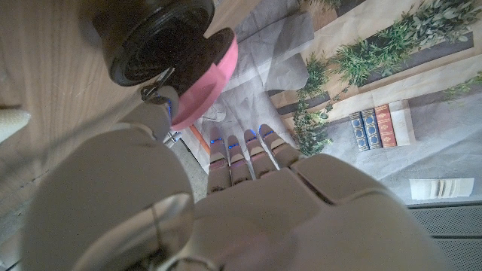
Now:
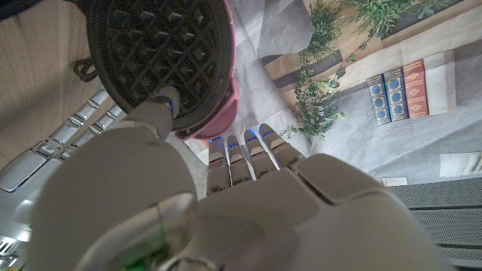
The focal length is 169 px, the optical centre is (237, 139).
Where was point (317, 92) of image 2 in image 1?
[311, 121]
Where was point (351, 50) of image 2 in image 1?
[336, 92]
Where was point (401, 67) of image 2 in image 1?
[373, 108]
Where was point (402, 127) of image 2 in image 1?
[378, 154]
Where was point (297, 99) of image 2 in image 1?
[295, 125]
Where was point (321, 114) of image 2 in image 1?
[314, 138]
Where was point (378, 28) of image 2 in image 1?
[355, 79]
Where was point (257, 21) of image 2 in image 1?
[267, 64]
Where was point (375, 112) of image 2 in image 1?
[356, 140]
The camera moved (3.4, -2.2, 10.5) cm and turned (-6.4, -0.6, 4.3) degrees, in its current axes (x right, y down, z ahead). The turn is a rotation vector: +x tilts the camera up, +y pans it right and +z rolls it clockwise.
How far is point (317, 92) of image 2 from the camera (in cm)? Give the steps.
Match in image 1: (311, 121)
Lens distortion: small
With the camera's turn undone = (311, 121) rotated by (6.4, 0.6, -4.3) degrees = (312, 96)
Disparity in x = 312 - 317 = -5 px, too small to triangulate
Estimated depth ~ 46.4 cm
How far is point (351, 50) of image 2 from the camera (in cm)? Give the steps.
Match in image 1: (336, 92)
Lens distortion: small, but non-square pixels can throw off triangulation
Estimated depth ~ 38.3 cm
